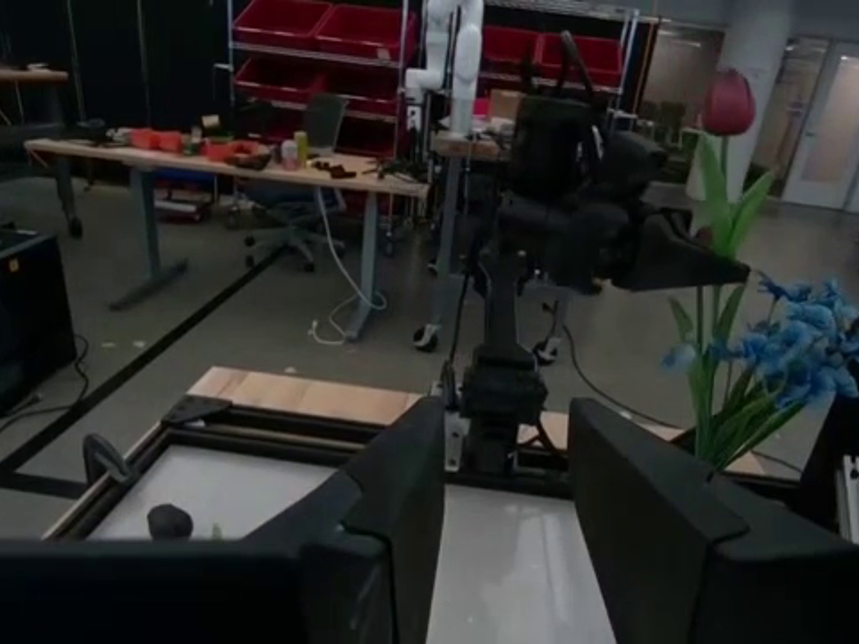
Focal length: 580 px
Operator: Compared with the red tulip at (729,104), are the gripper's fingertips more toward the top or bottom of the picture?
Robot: bottom
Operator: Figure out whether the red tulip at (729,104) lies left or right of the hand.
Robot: right
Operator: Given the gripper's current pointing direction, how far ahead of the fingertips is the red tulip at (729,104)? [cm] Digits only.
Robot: 33.3
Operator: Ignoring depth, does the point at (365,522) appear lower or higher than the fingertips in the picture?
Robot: lower
